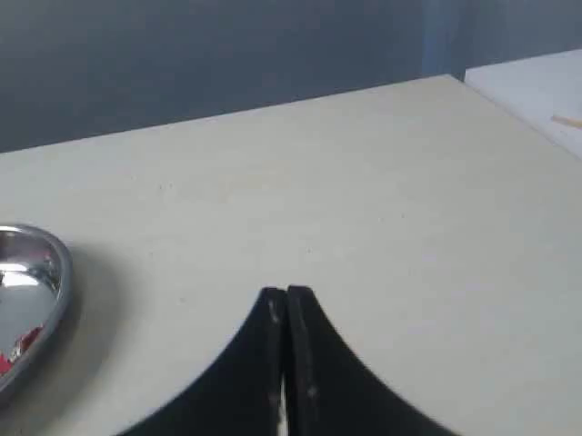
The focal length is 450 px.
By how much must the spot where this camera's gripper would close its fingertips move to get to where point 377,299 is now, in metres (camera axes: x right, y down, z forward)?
(0.067, 0.042, 0.215)

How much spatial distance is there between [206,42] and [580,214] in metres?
0.547

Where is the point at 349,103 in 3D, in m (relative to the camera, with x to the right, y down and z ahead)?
(0.082, -0.133, 0.614)

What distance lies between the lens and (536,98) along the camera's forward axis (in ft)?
1.922

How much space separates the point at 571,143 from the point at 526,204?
0.146m

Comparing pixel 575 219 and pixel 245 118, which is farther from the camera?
pixel 245 118

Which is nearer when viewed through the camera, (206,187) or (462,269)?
(462,269)

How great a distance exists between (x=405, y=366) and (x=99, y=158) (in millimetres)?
443

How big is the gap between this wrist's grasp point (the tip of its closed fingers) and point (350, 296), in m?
0.228

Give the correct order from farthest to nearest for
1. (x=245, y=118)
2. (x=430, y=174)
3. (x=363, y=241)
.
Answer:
(x=245, y=118), (x=430, y=174), (x=363, y=241)

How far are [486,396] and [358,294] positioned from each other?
10.7 cm

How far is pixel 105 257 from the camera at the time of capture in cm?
40.7

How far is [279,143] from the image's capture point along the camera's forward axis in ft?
1.788

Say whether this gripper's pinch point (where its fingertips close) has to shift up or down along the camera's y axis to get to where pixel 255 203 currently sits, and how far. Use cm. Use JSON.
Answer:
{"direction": "up", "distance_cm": 2.9}

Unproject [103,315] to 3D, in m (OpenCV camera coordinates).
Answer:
(-0.145, 0.090, 0.352)

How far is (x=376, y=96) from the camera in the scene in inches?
24.40

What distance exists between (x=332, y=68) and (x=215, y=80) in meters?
0.197

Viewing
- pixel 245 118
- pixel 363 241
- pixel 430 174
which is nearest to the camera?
pixel 363 241

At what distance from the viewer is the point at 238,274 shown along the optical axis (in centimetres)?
37.1

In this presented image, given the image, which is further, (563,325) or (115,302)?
(115,302)

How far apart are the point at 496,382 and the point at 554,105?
0.422 meters

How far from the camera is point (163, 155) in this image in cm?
55.1

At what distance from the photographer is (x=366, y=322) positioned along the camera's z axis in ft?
1.048

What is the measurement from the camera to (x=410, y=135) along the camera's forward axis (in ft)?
1.721

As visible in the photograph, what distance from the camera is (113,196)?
0.488 metres

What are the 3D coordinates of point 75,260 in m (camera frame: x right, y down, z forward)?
(-0.194, 0.054, 0.410)

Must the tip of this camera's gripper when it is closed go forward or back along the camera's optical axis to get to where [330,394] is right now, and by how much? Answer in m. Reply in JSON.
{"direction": "back", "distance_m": 0.051}
